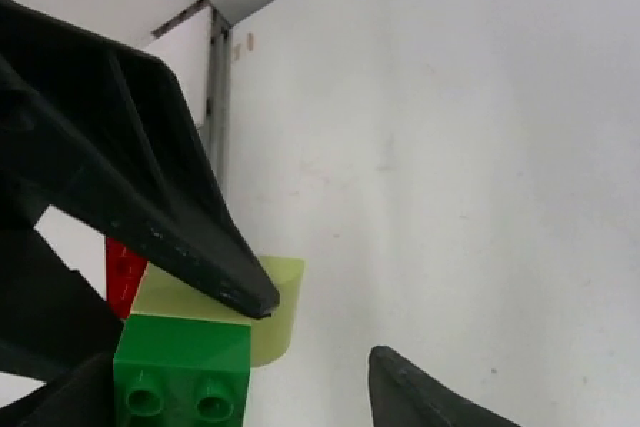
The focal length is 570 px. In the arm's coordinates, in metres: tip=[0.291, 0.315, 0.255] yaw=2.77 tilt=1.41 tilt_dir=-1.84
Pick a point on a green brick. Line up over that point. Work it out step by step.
Green brick: pixel (182, 370)
Going straight down, the gripper lands at: (245, 361)
Error right in the picture: about -0.003 m
Error up in the picture: about -0.010 m
Picture right, in the arm's axes = (cos(yaw), sin(yaw)) = (cos(2.77), sin(2.77)) = (-0.932, 0.363)
Picture up, in the arm's axes = (-sin(yaw), cos(yaw)) = (-0.363, -0.932)
Move = error right * picture right + error up * picture up = -0.003 * (-0.932, 0.363) + (-0.010) * (-0.363, -0.932) = (0.006, 0.008) m
Target = tip + move = (0.291, 0.315) + (0.006, 0.008) = (0.297, 0.323) m
Distance to move = sqrt(0.006^2 + 0.008^2) = 0.010 m
Already lined up (within 0.02 m)? 0.010 < 0.02, so yes
